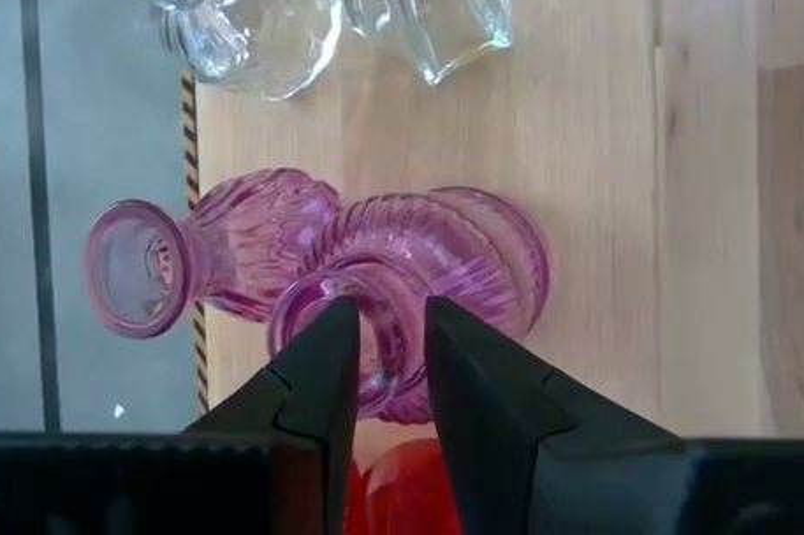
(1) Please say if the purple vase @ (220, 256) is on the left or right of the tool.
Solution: Confirmed: left.
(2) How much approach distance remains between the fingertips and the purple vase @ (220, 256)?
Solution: 5.6 centimetres from the fingertips.
